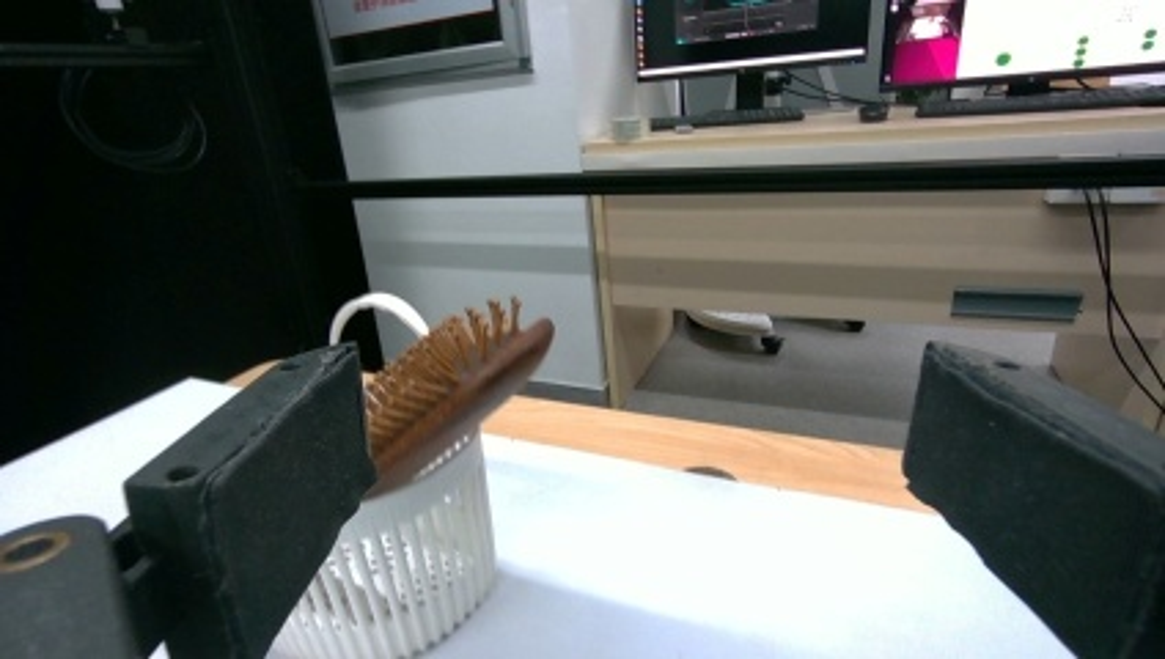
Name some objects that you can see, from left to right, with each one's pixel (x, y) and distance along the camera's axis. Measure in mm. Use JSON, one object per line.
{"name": "white plastic basket", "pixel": [413, 561], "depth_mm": 273}
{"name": "wooden hair brush", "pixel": [438, 391], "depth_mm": 227}
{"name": "wooden desk", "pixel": [592, 556], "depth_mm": 346}
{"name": "office chair", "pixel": [748, 325], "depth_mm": 1933}
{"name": "black keyboard", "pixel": [762, 113], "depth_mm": 1512}
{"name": "wooden desk", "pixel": [850, 470], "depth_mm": 425}
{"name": "black computer mouse", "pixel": [869, 113], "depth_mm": 1282}
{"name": "wooden desk", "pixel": [875, 256], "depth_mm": 1272}
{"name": "black computer monitor", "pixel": [1031, 45], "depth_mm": 1264}
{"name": "black keyboard", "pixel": [1136, 94], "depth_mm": 1132}

